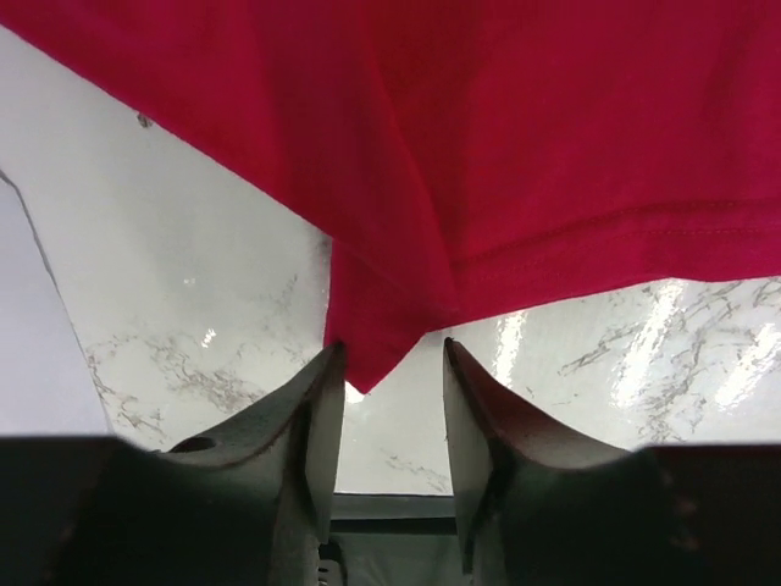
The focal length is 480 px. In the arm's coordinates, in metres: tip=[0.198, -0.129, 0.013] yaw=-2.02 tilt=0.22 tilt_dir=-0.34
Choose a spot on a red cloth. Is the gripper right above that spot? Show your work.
Red cloth: at (494, 155)
Going straight down, the gripper lands at: (392, 352)
Gap right in the image ≈ 0.025 m
Gap up in the image ≈ 0.064 m
Image right, in the arm's axes = (cos(yaw), sin(yaw)) = (cos(-2.02), sin(-2.02)) = (-0.434, -0.901)
Image up, in the arm's axes = (-sin(yaw), cos(yaw)) = (0.901, -0.434)
Move = gap right × image right + gap up × image up = 0.025 × (-0.434, -0.901) + 0.064 × (0.901, -0.434) = (0.047, -0.050) m
Goal = tip + move = (0.198, -0.129) + (0.047, -0.050) = (0.245, -0.179) m
Length of the move = √(0.047² + (-0.050)²) = 0.069 m
Lined up (within 0.02 m)? 0.069 ≥ 0.02, so no
